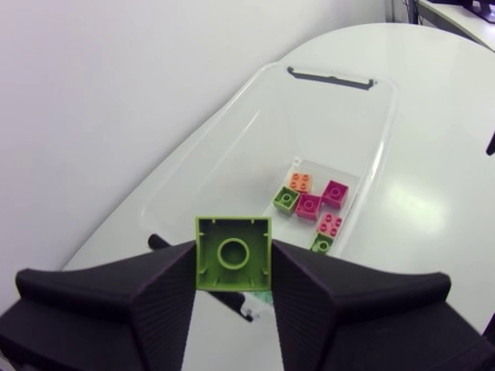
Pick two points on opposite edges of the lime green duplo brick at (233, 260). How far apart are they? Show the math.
Actual size ≈ 3.2 cm
Opposite edges: (233, 217), (233, 291)
Apparent size = 291 - 217 = 74 px
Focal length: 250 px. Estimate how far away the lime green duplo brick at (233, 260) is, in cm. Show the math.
Distance = focal length · actual size / apparent size = 250 · 3.2 / 74 = 10.8 cm
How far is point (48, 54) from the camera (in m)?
0.30
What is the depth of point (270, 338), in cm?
27.9
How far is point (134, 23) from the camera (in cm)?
38.5
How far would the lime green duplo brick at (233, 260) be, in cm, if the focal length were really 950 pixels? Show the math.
Distance = focal length · actual size / apparent size = 950 · 3.2 / 74 = 41.1 cm
